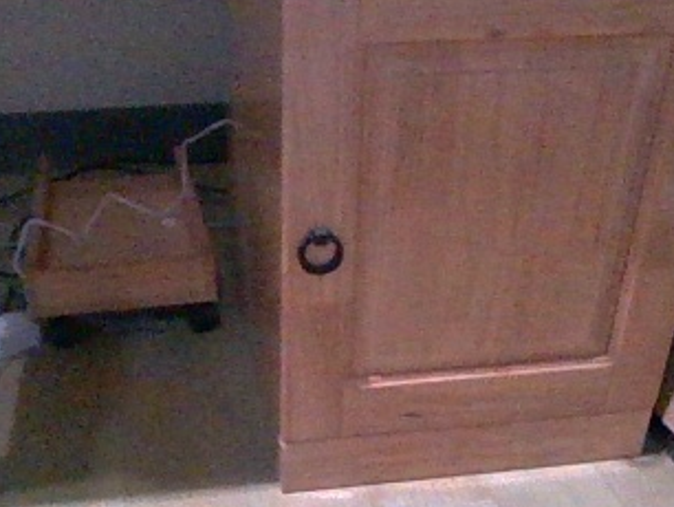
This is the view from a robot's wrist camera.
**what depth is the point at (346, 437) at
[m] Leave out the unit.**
0.877

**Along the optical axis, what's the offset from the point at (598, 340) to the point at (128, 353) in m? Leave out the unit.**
0.286

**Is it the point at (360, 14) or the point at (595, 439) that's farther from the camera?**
point at (595, 439)

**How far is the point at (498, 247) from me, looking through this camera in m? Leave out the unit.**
0.828

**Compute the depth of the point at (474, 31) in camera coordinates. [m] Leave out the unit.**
0.742

